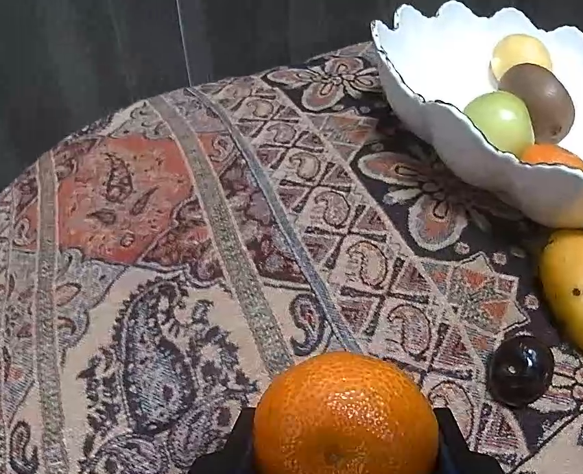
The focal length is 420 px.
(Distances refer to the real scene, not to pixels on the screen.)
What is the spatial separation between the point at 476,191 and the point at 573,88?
193 mm

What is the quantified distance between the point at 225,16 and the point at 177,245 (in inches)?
10.69

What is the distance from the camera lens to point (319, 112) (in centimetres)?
30.4

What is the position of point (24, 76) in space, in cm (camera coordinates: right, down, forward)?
(-24.8, -15.8, 31.4)

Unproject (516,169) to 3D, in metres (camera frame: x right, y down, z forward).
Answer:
(0.099, -0.034, 0.170)

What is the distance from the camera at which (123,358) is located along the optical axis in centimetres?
17.1

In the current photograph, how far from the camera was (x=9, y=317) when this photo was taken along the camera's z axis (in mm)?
189

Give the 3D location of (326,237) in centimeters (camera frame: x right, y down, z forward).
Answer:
(1.8, 0.0, 21.7)

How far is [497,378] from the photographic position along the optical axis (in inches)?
5.75

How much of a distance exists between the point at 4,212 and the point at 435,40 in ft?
1.16

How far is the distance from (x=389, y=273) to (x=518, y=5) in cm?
51.8

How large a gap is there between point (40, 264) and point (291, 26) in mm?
333

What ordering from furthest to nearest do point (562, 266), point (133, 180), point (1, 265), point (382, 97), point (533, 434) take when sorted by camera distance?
point (382, 97) → point (133, 180) → point (1, 265) → point (562, 266) → point (533, 434)

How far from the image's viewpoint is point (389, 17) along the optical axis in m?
0.44

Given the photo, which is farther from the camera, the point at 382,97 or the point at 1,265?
the point at 382,97

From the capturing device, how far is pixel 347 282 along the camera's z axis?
7.76 inches

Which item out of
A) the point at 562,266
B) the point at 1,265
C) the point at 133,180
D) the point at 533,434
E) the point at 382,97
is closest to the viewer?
the point at 533,434

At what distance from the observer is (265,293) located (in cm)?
19.4

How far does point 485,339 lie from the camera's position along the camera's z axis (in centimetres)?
17.1

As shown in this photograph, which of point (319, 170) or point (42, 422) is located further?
point (319, 170)

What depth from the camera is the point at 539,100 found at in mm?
234

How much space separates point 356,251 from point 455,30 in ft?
0.80

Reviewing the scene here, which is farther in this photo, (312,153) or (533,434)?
(312,153)
